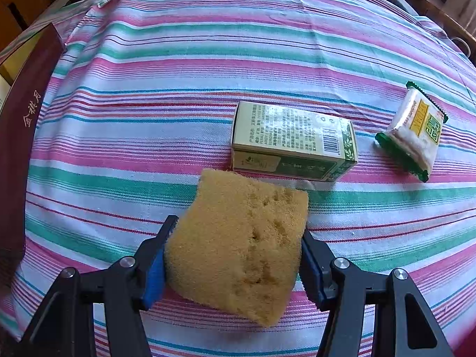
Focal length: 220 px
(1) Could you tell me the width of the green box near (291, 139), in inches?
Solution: 1.5 in
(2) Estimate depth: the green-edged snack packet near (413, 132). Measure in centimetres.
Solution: 12.3 cm
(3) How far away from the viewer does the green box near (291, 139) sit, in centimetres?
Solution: 10.6 cm
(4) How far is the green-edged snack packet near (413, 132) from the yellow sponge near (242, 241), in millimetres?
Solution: 153 mm
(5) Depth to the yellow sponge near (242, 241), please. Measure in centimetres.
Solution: 8.6 cm
